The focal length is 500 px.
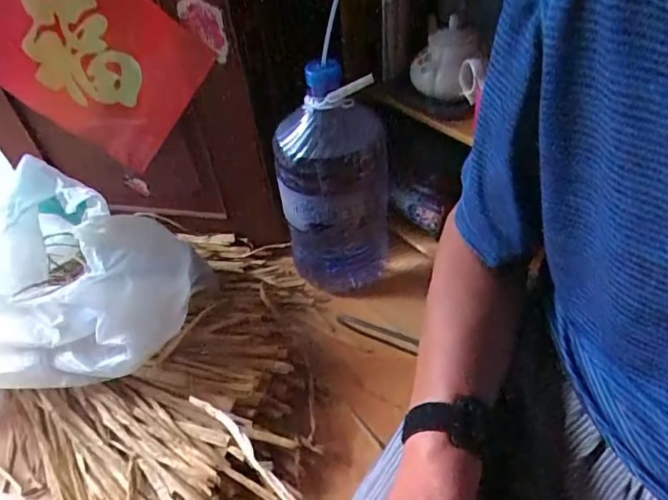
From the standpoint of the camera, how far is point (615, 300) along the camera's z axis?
0.31 metres

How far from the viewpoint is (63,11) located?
904 mm

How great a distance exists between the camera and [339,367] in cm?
100.8

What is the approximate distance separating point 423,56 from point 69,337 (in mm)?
777

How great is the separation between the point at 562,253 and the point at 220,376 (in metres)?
0.68

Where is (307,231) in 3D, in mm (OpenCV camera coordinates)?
(-53, -37, 1020)

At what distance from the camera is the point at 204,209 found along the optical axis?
117.5cm

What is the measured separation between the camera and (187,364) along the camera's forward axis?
0.87 metres

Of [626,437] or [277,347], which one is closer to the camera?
[626,437]

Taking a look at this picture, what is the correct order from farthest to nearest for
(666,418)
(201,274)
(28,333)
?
(201,274) → (28,333) → (666,418)

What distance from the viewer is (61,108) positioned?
3.464 ft

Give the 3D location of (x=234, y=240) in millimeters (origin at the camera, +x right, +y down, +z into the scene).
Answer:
(-243, -24, 1231)

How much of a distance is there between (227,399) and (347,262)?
401 mm

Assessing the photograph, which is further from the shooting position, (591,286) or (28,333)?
(28,333)

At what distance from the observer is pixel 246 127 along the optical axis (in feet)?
3.20

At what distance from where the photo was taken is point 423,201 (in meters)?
1.09

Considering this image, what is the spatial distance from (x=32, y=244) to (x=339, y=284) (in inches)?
23.77

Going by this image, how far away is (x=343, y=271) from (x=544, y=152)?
2.771 feet

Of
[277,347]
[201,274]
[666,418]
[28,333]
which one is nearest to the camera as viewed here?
[666,418]

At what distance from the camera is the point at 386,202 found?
1.06m

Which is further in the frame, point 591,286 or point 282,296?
point 282,296

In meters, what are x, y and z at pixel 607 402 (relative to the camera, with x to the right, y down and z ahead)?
(0.180, 0.101, 0.331)

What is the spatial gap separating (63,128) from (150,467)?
29.57 inches
